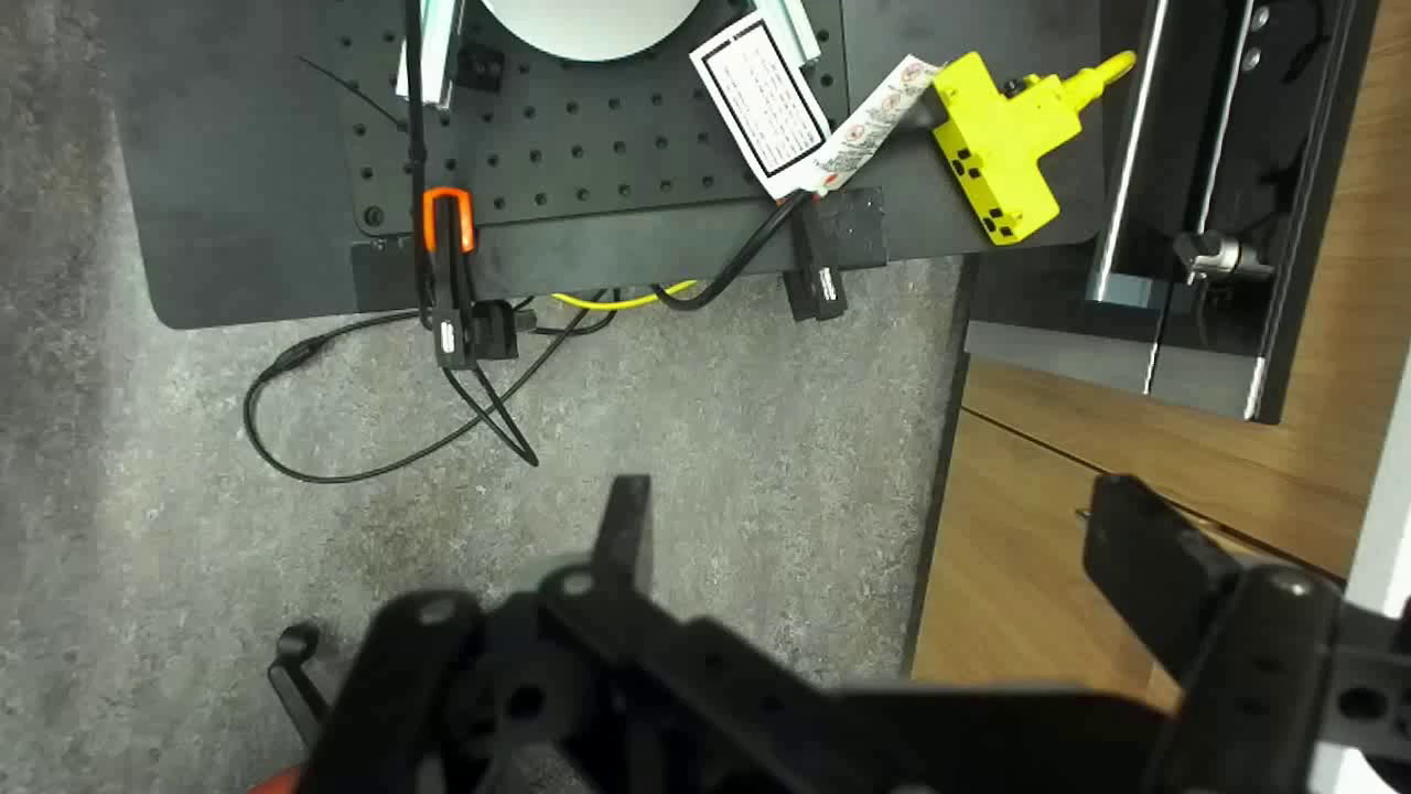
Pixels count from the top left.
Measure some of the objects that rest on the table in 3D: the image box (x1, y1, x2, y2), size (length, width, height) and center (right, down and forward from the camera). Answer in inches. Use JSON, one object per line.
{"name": "yellow plastic tool", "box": [934, 51, 1135, 246], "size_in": [4.9, 3.7, 1.6], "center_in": [7.0, -6.5, 18.8]}

